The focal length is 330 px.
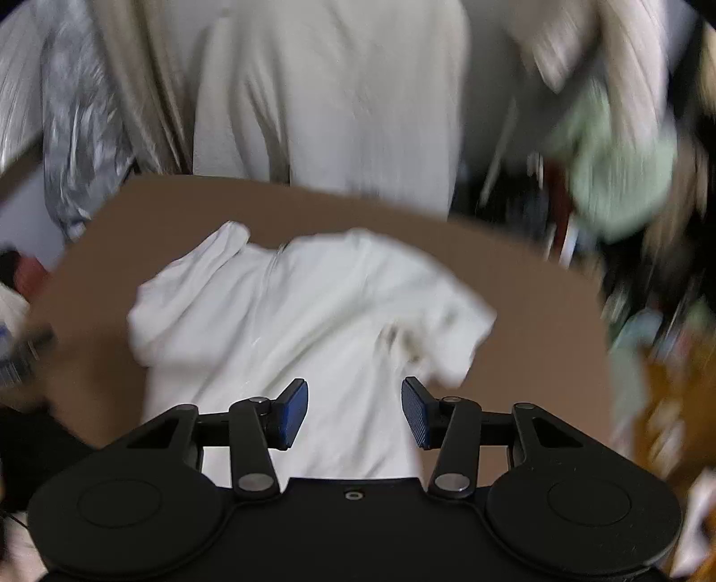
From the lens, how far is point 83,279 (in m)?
0.655

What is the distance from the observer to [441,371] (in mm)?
552

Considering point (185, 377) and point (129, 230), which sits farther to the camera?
point (129, 230)

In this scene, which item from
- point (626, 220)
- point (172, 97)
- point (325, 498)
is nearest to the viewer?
point (325, 498)

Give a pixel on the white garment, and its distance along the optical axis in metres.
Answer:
(304, 314), 0.567 metres

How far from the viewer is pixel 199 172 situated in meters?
1.011

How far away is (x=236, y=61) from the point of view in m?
0.718

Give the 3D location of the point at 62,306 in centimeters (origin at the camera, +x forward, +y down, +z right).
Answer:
(61.5, -1.7, -72.4)

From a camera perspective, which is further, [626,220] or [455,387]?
[626,220]

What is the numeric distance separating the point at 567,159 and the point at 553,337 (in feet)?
1.947

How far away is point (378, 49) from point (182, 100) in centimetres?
85.9

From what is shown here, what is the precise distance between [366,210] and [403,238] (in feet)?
0.397

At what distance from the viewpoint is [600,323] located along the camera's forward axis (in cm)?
62.0

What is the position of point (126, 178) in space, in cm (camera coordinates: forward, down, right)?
(103.9, -53.7, -88.5)

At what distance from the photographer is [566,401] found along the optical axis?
1.739 feet

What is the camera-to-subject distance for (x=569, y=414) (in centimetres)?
51.6

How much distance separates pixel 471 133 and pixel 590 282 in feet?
1.796

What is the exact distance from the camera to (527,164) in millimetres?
840

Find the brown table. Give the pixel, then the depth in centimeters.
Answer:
[528, 287], 66.2 centimeters
